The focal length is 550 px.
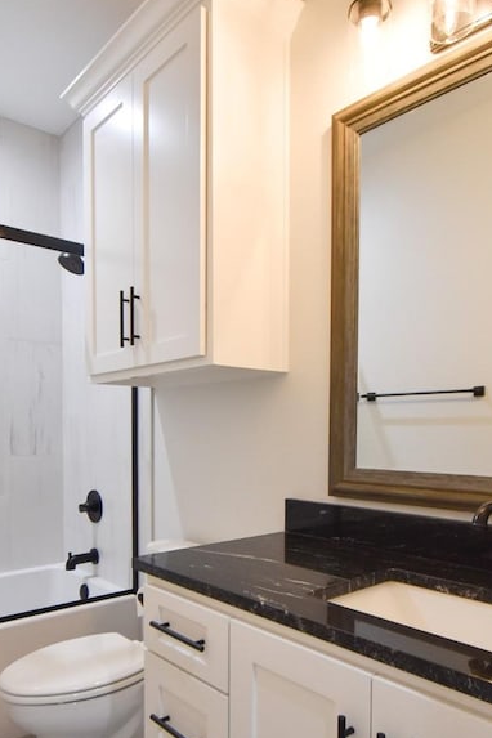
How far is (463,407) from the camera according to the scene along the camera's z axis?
130 cm

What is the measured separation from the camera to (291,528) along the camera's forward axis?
63.1 inches

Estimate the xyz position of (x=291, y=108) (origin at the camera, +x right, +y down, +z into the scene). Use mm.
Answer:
(130, -752, 1763)

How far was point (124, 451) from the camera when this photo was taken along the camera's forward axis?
2433mm

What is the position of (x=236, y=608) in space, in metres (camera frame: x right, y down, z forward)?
(-0.02, 0.46, 1.00)

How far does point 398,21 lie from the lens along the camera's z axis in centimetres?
153

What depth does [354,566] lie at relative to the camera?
1.20 m

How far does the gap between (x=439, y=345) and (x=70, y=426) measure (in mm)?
2087

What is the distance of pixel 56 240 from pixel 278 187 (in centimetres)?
138

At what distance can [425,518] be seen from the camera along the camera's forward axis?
51.4 inches

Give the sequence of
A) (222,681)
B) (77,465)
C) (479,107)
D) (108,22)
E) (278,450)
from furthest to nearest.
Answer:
(77,465)
(108,22)
(278,450)
(479,107)
(222,681)

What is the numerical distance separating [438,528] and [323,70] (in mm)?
1295

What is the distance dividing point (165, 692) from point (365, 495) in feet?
2.28

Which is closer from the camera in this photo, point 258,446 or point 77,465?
point 258,446

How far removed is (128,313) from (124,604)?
1336 millimetres

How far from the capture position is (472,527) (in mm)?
1212

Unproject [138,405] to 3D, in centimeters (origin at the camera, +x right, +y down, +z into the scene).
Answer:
(-47, 17, 237)

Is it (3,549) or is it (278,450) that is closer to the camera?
(278,450)

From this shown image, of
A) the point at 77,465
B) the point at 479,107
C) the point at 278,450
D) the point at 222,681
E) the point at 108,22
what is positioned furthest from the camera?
the point at 77,465

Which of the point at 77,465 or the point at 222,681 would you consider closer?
the point at 222,681

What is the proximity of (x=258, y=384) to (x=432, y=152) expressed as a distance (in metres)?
0.78

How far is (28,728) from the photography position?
1440 millimetres

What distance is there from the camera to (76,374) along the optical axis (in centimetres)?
289
